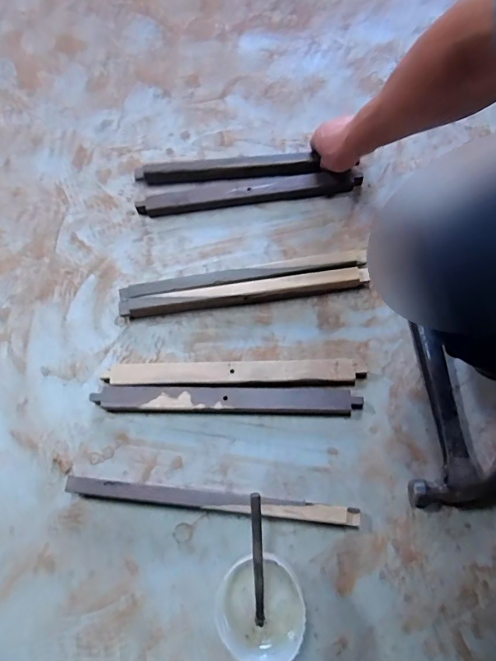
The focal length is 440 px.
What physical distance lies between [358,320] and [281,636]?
40.1 cm

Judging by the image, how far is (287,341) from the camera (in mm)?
624

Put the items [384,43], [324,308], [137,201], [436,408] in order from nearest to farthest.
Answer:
1. [436,408]
2. [324,308]
3. [137,201]
4. [384,43]

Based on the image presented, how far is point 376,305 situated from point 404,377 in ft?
0.368

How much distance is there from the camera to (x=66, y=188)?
750 mm

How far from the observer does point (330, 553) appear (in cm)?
52.3

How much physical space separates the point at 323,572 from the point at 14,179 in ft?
2.522

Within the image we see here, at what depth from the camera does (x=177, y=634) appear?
1.656 ft

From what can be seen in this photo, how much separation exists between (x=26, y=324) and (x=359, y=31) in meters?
0.795

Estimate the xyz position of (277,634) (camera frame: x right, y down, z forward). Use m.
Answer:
(0.033, 0.331, 0.473)

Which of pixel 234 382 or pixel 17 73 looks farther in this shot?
pixel 17 73

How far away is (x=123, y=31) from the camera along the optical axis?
2.869 feet

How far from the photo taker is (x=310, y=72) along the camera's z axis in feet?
2.653

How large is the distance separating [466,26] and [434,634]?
604 millimetres

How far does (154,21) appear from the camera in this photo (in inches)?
34.84

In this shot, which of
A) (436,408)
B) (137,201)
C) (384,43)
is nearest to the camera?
(436,408)

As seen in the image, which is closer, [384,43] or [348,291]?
[348,291]

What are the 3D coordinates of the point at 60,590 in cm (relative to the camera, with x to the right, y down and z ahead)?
(-22.0, 30.8, 52.7)

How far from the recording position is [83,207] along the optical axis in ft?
2.389

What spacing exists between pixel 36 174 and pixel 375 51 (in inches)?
25.45

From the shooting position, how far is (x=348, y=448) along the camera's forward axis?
0.565m

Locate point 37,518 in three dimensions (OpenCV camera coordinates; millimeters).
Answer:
(-262, 237, 561)

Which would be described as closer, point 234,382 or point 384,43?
point 234,382
